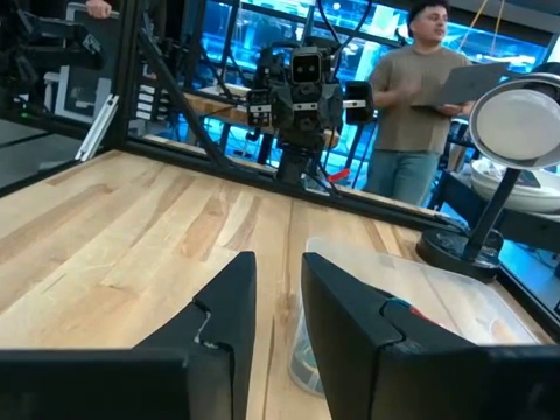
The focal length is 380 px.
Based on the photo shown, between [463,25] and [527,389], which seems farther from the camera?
[463,25]

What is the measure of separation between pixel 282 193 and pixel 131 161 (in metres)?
0.301

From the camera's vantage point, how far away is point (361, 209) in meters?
0.772

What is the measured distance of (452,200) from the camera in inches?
59.98

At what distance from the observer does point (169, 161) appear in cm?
75.7

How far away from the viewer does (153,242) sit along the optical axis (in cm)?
45.9

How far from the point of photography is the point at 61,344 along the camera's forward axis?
0.280m

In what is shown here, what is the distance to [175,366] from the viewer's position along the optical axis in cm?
3.3

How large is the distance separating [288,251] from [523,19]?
5079mm

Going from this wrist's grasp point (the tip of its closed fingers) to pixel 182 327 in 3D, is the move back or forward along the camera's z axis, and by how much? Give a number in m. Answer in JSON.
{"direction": "back", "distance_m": 0.048}

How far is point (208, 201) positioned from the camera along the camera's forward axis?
630 millimetres

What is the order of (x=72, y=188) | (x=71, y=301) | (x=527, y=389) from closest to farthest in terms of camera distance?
(x=527, y=389) < (x=71, y=301) < (x=72, y=188)

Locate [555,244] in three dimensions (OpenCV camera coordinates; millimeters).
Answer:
(863, 108, 1249)

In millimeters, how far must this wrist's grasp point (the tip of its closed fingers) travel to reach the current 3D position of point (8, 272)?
344

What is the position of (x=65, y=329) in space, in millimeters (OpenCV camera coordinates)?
(-174, 97, 294)

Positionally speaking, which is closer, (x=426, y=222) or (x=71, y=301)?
(x=71, y=301)

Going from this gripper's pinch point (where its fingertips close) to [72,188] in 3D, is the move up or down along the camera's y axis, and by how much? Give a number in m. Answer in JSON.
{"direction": "up", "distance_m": 0.050}

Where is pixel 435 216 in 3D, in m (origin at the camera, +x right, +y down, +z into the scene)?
(0.332, 0.014, 0.841)

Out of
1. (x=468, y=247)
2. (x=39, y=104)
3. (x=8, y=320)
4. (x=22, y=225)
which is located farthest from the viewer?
(x=39, y=104)

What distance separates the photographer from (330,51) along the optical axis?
0.596 metres

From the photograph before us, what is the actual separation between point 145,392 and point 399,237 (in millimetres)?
716

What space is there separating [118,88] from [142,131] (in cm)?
16.0

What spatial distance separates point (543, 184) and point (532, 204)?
140mm

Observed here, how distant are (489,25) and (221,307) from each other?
5.275m

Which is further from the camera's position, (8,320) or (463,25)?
(463,25)

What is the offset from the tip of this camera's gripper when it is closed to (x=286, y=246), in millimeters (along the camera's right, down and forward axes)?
(6, 34, 438)

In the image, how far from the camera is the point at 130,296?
1.160 feet
